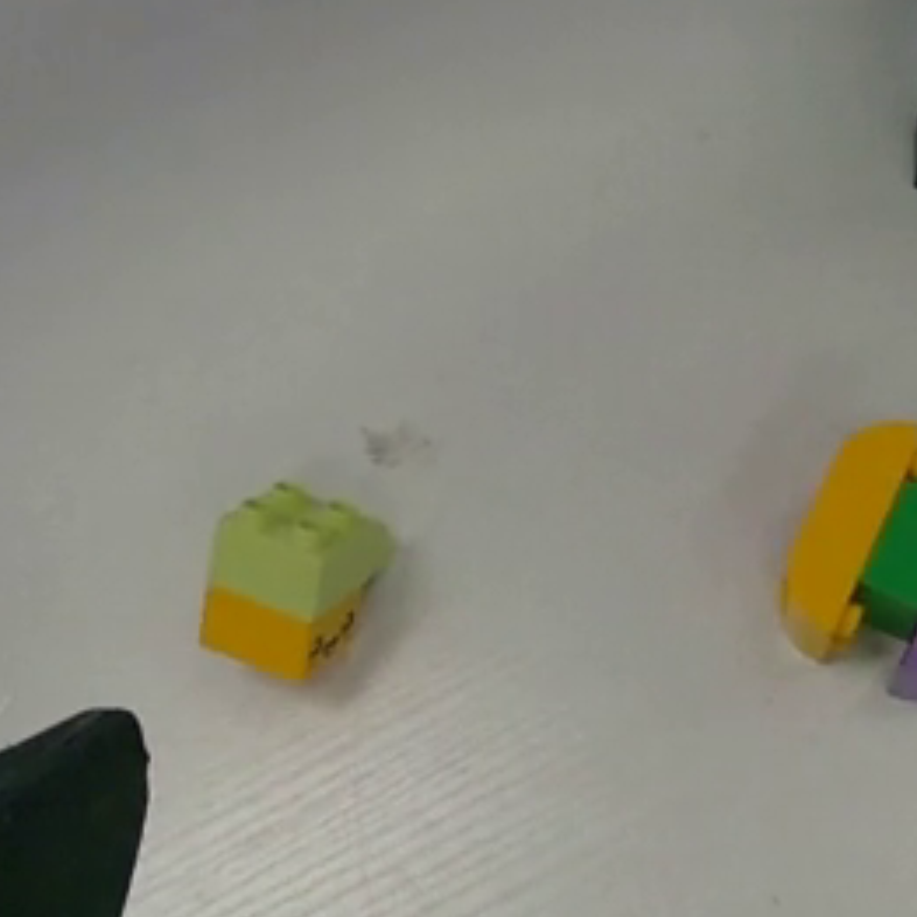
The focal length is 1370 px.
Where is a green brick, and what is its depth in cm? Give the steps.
Pixel: (292, 551)
Edges: (223, 525), (370, 579)
Apparent size = √((370 - 223)² + (579 - 525)²) = 157 px
Physical size ≈ 4.4 cm
Distance = focal length × physical size / apparent size = 1370 × 4.4 / 157 = 38.4 cm
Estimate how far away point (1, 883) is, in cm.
11.4
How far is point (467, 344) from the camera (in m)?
0.416
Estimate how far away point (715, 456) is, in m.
0.400
